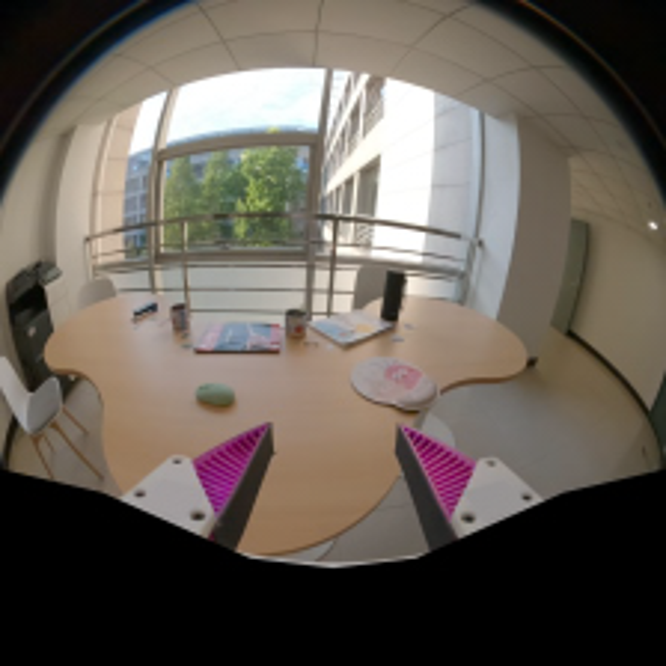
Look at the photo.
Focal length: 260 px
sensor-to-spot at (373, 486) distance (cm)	39.5
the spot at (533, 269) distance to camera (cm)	175.4
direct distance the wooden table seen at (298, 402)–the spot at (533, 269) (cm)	232.4
